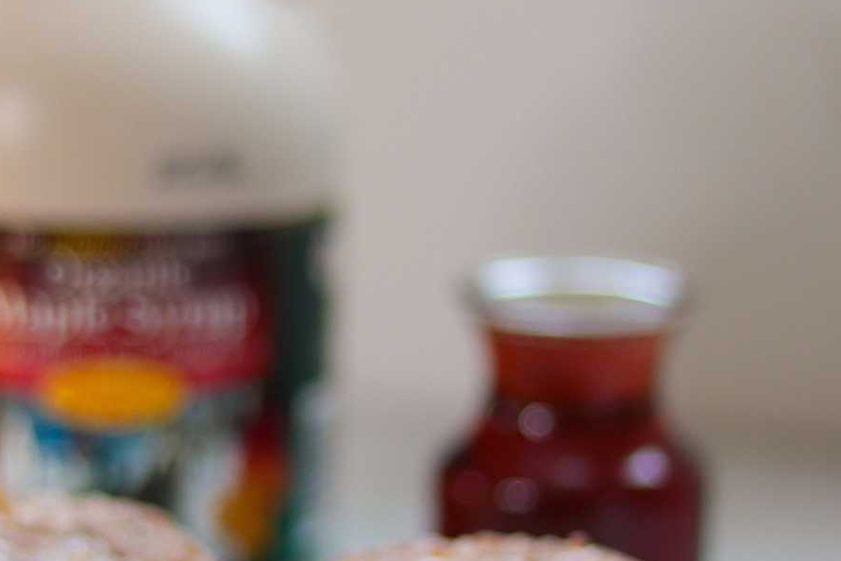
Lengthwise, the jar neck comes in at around 1.4 inches.
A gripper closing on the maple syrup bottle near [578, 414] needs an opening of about 2.5 inches.
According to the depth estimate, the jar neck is 24.8 inches from the camera.
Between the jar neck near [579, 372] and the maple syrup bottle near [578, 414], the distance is 0.4 inches.
